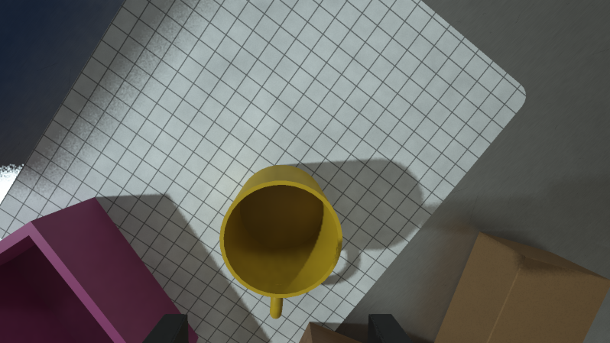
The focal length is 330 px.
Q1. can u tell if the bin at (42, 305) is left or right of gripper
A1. left

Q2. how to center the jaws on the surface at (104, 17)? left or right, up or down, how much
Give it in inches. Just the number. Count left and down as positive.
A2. 6.2, -7.7

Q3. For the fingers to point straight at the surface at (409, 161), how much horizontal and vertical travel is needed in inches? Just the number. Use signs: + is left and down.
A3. -5.0, -2.6

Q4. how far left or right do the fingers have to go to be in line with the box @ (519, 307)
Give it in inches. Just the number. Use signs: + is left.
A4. -8.0

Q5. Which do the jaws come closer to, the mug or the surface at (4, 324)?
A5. mug

